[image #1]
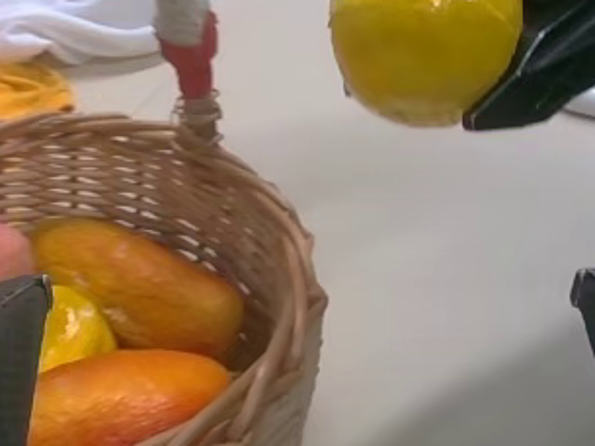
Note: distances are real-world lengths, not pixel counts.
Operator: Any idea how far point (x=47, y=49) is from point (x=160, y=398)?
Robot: About 0.420 meters
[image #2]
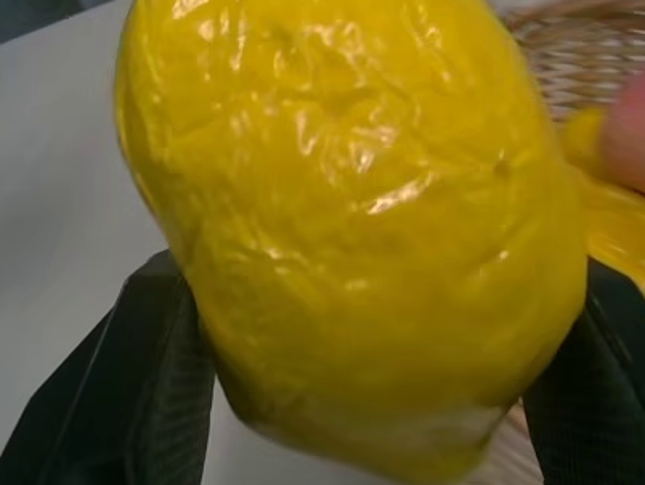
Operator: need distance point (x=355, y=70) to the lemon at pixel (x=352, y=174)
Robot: About 0.010 meters
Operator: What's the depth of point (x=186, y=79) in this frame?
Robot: About 0.064 meters
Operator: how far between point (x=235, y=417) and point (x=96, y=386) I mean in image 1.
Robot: About 0.048 meters
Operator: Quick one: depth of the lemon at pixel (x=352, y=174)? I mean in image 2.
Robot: About 0.060 meters
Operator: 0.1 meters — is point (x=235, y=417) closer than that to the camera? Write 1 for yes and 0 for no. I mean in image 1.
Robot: 0
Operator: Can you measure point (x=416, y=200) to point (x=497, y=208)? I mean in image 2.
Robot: About 0.008 meters
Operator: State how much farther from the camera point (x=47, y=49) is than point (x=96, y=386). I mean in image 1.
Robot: About 0.344 meters
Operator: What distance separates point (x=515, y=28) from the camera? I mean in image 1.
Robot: About 0.212 meters
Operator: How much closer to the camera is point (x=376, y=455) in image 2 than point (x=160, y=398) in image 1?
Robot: 0.163 meters
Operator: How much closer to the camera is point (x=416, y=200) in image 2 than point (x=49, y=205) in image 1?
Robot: 0.291 meters
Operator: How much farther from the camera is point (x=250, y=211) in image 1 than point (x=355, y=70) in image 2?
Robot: 0.262 meters
